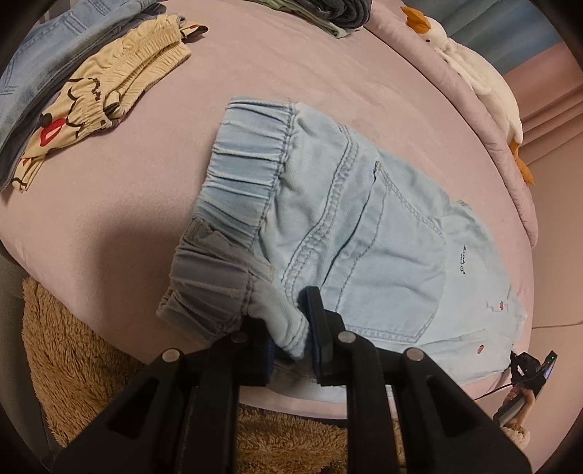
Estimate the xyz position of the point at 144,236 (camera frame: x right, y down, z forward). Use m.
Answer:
(-0.075, -0.001, 0.096)

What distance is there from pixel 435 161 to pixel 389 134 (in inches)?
3.55

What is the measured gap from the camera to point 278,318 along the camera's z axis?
0.087 m

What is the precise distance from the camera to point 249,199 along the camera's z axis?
10.3 cm

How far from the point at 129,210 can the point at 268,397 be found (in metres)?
0.132

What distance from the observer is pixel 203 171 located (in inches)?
4.58

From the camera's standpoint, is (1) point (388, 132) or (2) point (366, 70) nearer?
(1) point (388, 132)

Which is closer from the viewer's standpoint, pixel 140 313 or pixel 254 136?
pixel 140 313

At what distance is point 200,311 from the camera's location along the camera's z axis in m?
0.088

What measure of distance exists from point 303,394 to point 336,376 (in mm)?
64

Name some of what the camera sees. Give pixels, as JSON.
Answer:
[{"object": "brown shaggy rug", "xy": [73, 364]}, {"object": "cream printed garment", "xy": [109, 84]}]

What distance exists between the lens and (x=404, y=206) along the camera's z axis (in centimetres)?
15.6

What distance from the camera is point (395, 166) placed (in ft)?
0.553

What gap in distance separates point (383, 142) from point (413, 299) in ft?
0.479

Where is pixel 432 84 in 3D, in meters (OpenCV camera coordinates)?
(0.367, -0.401, 0.394)

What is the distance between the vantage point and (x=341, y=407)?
12.7 cm

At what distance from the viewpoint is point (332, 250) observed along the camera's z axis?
124mm
